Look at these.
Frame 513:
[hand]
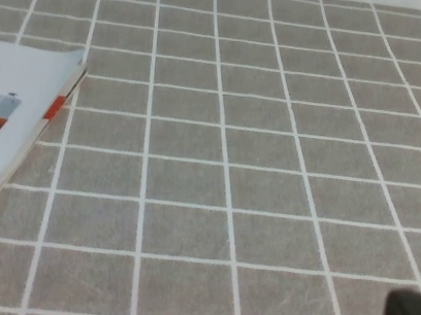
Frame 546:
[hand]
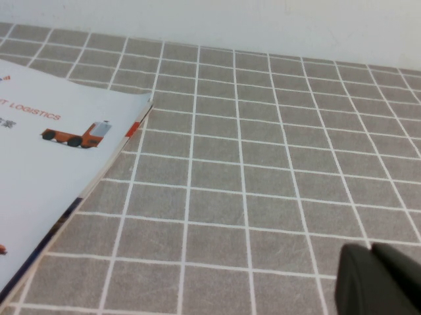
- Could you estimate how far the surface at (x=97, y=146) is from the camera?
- 36.2 cm
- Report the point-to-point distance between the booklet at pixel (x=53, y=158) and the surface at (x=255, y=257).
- 18.9 cm
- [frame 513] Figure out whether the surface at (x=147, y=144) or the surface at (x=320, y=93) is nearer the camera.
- the surface at (x=147, y=144)
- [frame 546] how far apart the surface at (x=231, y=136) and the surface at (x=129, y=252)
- 17.3 cm
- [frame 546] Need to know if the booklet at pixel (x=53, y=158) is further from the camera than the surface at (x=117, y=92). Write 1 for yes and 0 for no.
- 0
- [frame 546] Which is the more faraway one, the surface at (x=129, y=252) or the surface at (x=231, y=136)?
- the surface at (x=231, y=136)
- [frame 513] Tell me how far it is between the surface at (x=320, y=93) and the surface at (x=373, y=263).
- 15.8 cm
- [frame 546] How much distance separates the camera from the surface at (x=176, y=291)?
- 26.4 cm
